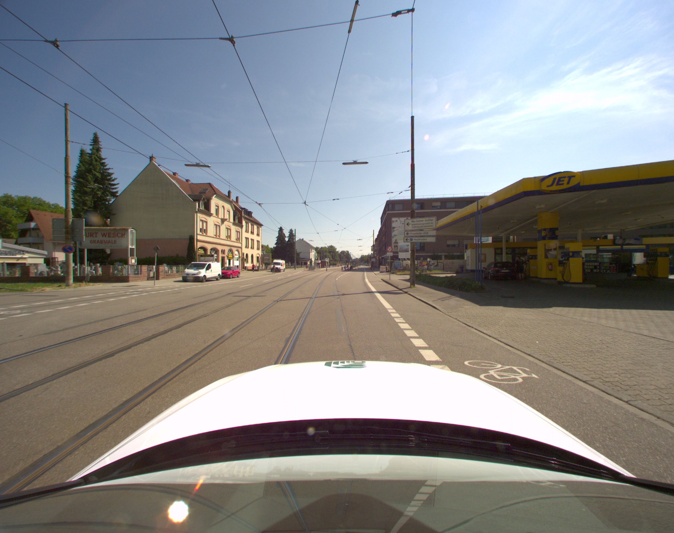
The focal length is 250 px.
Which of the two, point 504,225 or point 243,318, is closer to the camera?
point 243,318

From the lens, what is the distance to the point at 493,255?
30.0 m

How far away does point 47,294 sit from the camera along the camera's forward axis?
1295 cm

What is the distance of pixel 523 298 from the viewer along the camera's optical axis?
34.4 feet

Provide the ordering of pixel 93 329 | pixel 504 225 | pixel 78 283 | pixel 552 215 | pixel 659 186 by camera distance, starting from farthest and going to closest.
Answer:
1. pixel 504 225
2. pixel 78 283
3. pixel 552 215
4. pixel 659 186
5. pixel 93 329

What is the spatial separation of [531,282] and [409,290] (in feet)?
27.5

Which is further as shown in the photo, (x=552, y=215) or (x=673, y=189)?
(x=552, y=215)

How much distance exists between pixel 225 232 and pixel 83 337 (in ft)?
140

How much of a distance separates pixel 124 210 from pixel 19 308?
34362 mm

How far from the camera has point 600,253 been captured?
30084 millimetres

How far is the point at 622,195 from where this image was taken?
13080mm

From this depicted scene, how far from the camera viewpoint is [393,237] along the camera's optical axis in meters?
63.0

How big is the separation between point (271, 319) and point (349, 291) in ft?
26.5

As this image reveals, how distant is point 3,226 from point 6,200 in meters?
27.0

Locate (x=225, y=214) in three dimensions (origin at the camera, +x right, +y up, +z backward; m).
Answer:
(-20.78, 8.82, -44.87)

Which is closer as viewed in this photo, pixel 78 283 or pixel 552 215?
pixel 552 215

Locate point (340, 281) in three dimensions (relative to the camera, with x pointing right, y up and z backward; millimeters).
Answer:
(-141, -1488, -22274)

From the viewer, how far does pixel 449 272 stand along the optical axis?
32.4m

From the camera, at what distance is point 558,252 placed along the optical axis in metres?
16.6

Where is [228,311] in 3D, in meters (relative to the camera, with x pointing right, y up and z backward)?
(-3.69, -1.49, -8.25)

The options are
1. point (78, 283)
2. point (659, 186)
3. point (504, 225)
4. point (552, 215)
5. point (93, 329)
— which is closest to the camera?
point (93, 329)

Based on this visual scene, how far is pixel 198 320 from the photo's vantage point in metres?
6.95

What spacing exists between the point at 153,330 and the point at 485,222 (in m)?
23.4
